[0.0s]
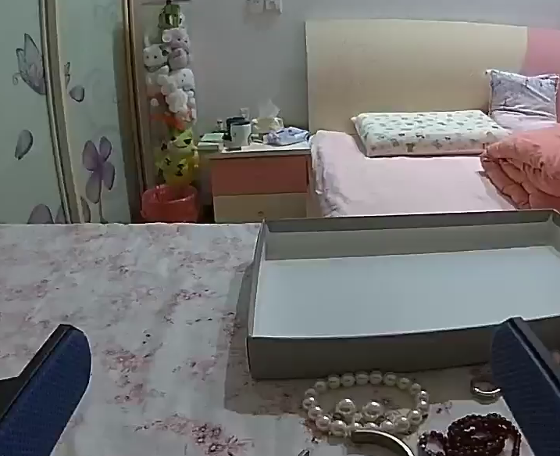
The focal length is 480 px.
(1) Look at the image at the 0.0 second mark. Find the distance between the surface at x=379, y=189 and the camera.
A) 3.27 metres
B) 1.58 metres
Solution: B
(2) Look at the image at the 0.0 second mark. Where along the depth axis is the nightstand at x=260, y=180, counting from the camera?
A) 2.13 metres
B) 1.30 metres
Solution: A
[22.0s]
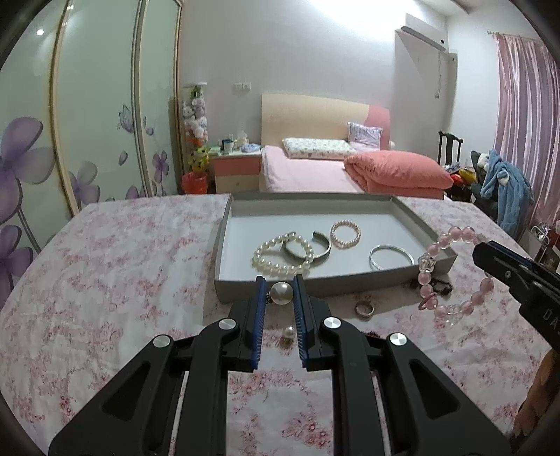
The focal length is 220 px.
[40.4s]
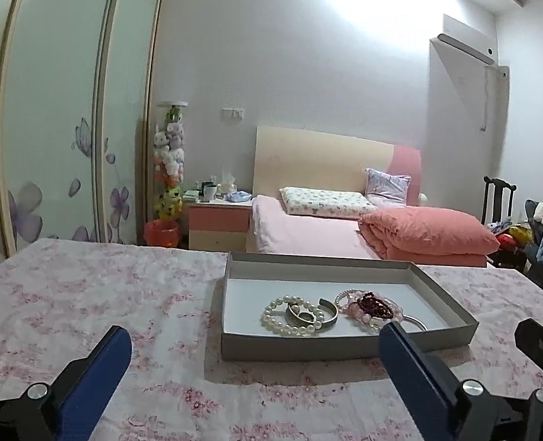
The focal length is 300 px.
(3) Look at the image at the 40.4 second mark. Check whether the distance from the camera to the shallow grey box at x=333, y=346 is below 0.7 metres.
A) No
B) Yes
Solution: B
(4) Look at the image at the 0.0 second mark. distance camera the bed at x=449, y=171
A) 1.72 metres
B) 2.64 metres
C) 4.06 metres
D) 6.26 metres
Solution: A
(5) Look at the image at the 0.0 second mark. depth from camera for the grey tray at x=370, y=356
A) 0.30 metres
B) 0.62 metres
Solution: A
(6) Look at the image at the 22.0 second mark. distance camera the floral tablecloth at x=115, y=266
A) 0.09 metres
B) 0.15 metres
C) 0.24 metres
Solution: C
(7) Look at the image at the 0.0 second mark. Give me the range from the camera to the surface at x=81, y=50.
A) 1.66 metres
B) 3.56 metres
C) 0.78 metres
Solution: A
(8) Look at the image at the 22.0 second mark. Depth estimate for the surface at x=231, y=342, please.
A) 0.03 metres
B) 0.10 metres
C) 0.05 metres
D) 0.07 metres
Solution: D
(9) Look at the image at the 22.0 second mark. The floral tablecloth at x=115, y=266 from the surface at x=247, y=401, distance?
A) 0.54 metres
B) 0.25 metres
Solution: B
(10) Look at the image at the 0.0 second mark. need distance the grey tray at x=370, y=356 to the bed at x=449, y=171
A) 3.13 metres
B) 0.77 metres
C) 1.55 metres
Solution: C
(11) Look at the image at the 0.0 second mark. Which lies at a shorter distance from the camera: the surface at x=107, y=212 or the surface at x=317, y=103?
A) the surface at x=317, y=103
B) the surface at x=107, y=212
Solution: B
